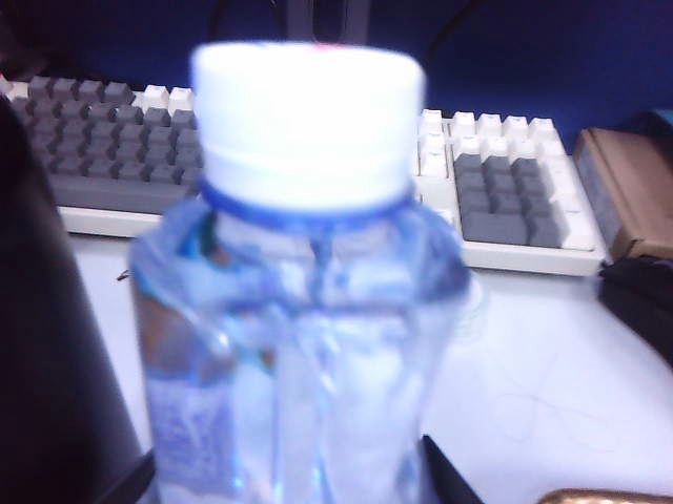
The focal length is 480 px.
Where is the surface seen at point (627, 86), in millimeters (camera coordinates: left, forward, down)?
(-240, 405, -139)

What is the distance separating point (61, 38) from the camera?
465 mm

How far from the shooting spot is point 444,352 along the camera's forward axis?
251mm

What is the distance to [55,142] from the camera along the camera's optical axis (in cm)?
31.8

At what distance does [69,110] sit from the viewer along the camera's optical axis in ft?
1.11

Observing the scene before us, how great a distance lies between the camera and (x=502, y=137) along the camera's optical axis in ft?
1.16

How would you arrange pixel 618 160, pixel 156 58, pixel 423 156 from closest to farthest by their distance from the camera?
1. pixel 423 156
2. pixel 618 160
3. pixel 156 58

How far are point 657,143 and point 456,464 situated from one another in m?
0.36

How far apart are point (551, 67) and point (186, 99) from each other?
0.977 feet

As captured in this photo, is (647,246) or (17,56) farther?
(17,56)

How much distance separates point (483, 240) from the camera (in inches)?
11.28

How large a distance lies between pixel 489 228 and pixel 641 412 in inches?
4.83

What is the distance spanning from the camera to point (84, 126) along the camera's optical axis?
329mm

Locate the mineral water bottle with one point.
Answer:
[305,303]

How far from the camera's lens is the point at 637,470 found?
21.3 cm

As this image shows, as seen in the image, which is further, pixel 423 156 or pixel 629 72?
pixel 629 72

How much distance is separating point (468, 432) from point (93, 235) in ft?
0.84

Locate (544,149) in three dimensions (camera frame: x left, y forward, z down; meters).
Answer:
(-0.142, 0.338, -0.071)
